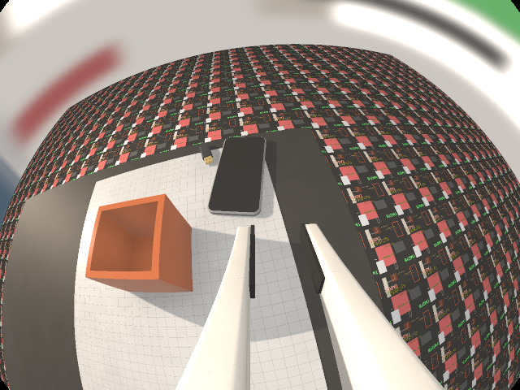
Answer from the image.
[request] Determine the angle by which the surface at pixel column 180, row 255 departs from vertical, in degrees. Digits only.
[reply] 0
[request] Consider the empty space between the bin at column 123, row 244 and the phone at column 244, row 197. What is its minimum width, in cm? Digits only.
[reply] 3.0
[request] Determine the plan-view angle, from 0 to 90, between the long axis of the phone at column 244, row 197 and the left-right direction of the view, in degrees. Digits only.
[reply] 86
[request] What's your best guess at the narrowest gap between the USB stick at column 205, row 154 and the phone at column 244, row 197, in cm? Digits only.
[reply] 1.0
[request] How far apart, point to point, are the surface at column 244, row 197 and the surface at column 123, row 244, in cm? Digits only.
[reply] 16.6
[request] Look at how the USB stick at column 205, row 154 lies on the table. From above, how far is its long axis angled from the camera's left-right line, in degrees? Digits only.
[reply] 67
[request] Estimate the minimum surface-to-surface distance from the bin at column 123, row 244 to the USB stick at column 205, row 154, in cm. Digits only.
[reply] 10.2
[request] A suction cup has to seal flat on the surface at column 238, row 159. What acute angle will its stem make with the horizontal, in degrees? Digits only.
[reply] 90
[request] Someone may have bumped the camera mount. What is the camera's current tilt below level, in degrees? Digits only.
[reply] 56
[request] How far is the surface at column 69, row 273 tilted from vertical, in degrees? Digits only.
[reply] 90
